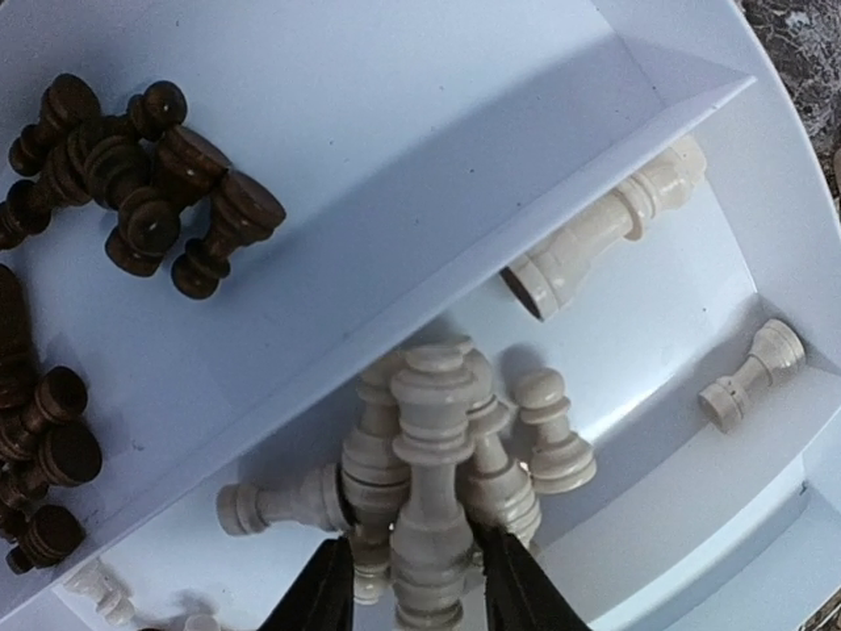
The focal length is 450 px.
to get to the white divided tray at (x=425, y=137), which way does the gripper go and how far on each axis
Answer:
Move the gripper 0.1 cm to the right, 8.5 cm up and 3.6 cm forward.
